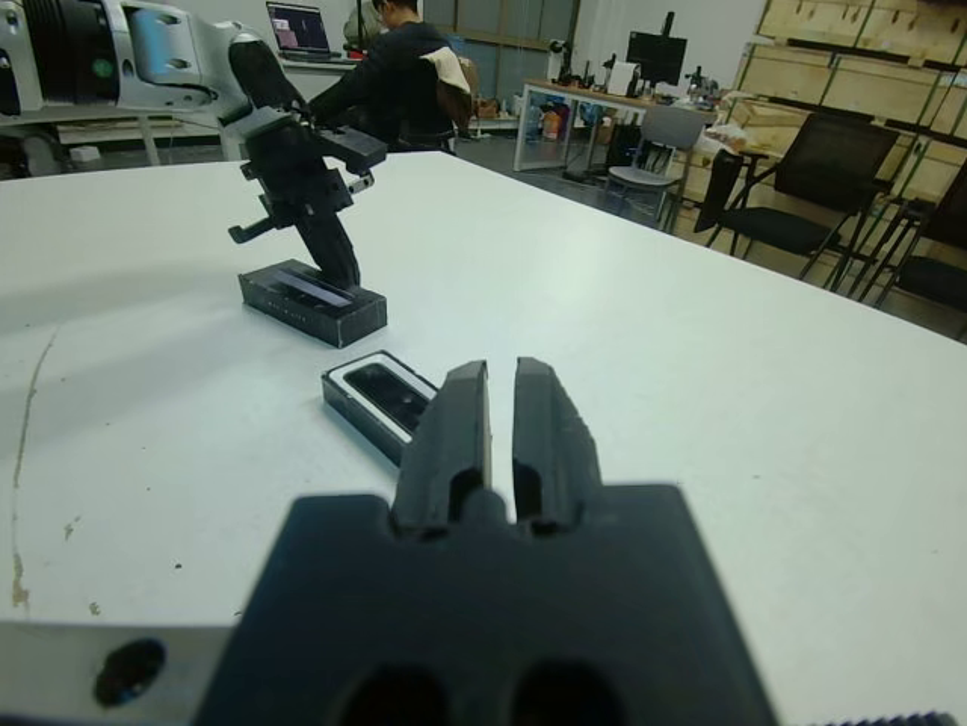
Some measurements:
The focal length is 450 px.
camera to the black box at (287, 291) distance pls approx. 36.3 centimetres
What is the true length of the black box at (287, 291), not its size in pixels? approx. 12.5 centimetres
